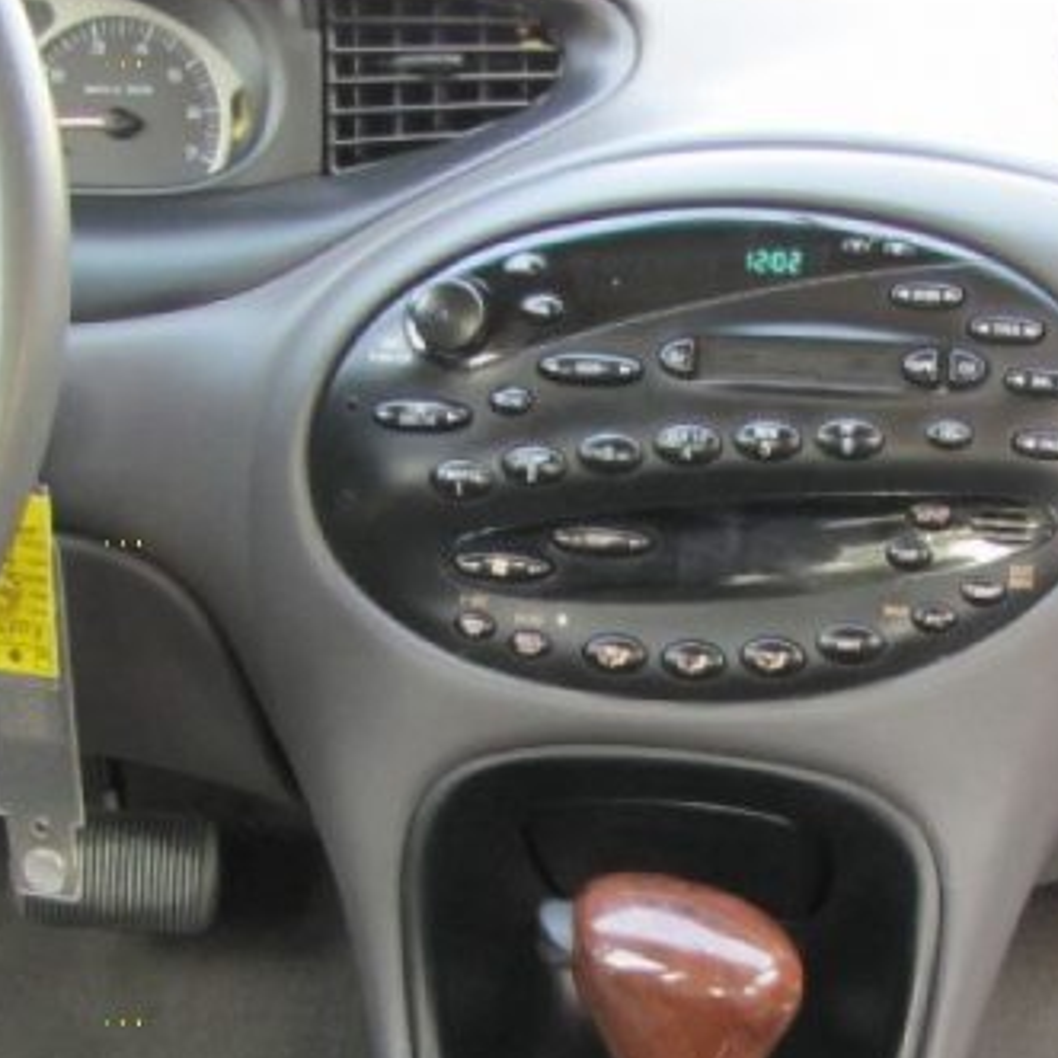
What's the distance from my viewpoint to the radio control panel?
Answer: 1.150 metres.
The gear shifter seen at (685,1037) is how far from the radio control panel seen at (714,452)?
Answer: 0.238 metres.
